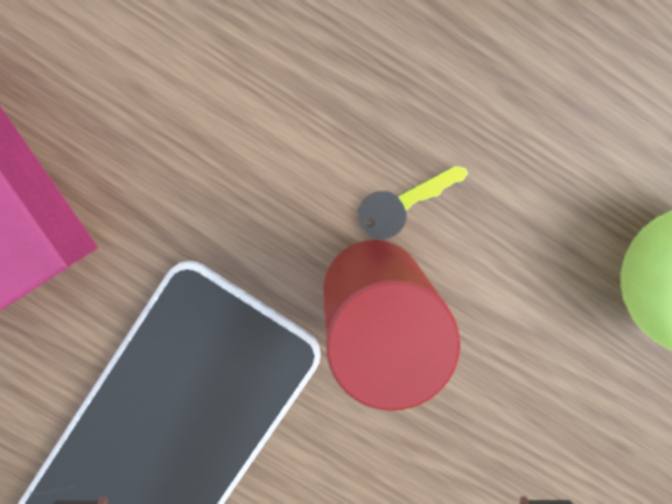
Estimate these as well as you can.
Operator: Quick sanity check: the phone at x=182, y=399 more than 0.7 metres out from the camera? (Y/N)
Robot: N.
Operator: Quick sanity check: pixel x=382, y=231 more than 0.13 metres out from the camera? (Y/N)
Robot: Y.
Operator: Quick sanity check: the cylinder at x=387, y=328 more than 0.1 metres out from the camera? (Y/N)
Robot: Y.
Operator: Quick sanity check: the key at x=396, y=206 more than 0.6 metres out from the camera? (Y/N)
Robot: N.
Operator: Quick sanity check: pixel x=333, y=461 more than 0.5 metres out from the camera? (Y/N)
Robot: N.
